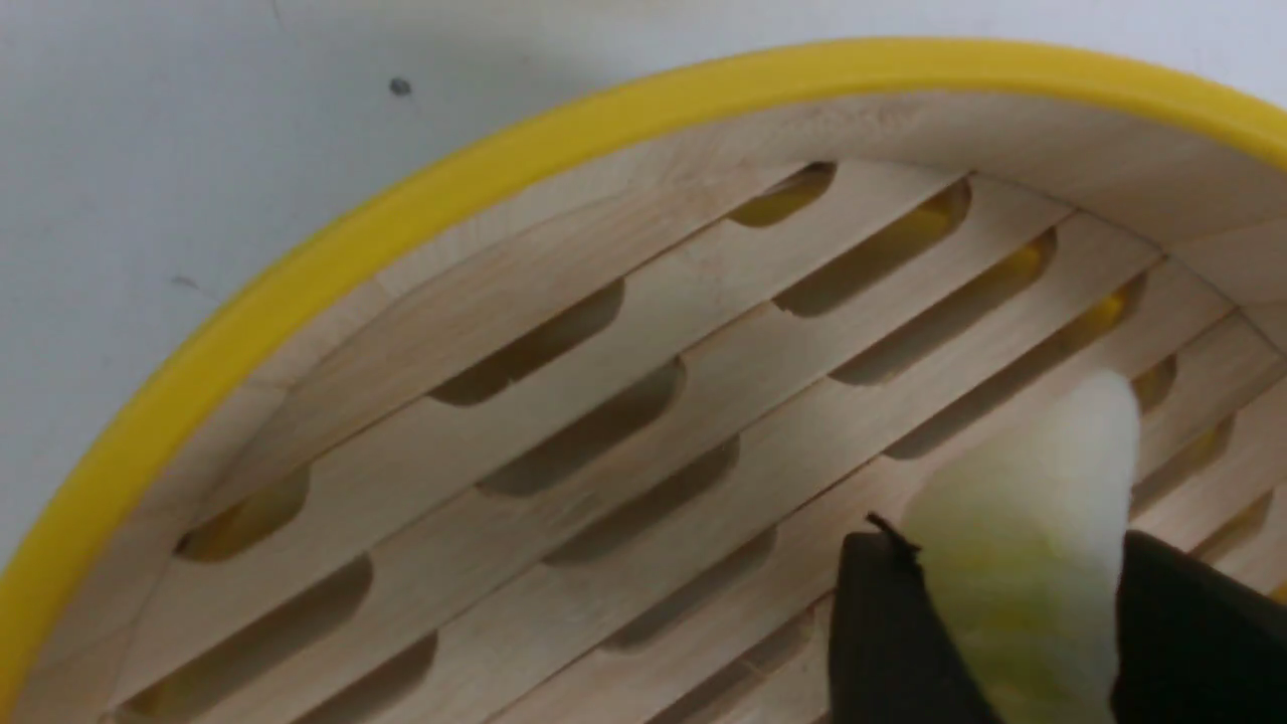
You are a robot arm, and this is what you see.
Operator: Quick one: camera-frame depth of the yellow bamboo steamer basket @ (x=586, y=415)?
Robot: 12.7 cm.
